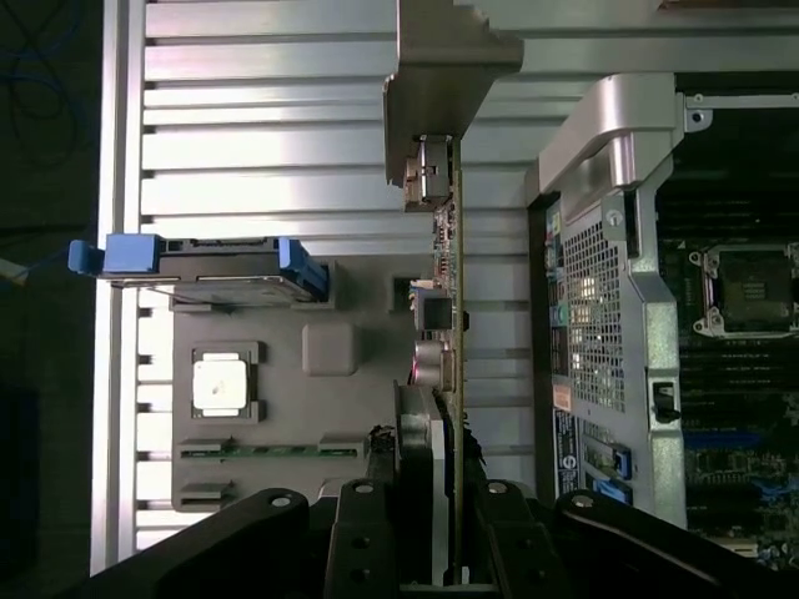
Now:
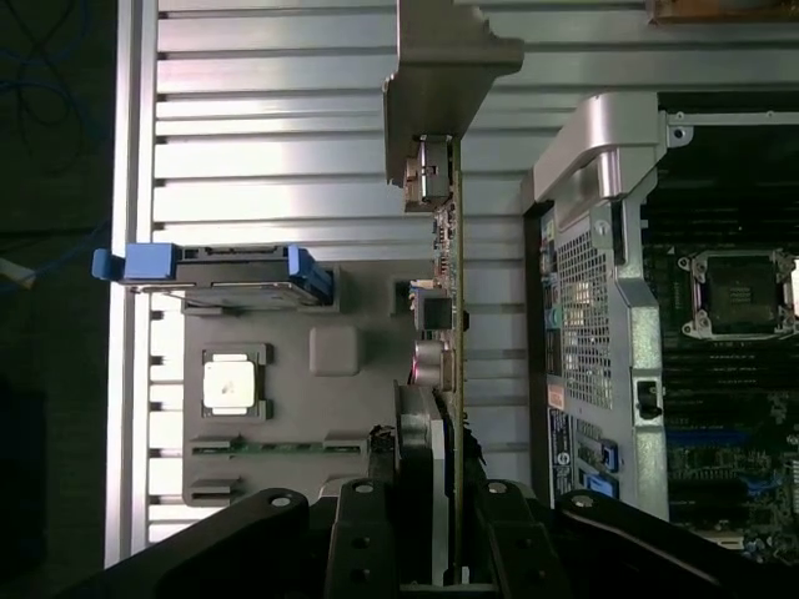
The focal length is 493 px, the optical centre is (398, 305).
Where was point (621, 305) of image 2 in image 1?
[635, 300]
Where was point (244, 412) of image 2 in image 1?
[235, 413]
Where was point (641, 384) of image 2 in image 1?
[656, 386]
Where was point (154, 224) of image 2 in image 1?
[142, 217]
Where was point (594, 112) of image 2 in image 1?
[607, 95]
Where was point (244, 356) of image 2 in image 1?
[235, 355]
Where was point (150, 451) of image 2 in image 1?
[138, 454]
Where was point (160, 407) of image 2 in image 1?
[148, 408]
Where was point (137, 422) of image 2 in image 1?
[125, 424]
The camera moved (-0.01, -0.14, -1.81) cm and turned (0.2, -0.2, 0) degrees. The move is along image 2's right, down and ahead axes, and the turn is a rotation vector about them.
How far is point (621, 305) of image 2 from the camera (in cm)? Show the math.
In image 1: (635, 300)
Lens distortion: small
Corrected for the turn = (635, 300) rotated by (-0.2, 0.2, 0) degrees = (637, 302)
Shift in x = 637 - 621 = 16 px
Pixels from centre = 637 - 398 = 239 px
Depth = (focal length * move right - pixels from centre * move ahead) / shift = (493 * (-0.01) - 239 * (-1.81)) / 16 = (-4.93 - (-432.59)) / 16 = 427.66 / 16 = 26.7 cm
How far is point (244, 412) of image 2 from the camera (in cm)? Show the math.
In image 1: (235, 413)
Lens distortion: small
Corrected for the turn = (235, 413) rotated by (-0.2, 0.2, 0) degrees = (237, 415)
Shift in x = 237 - 244 = -7 px, too small to triangulate
Estimated depth: about 40.8 cm
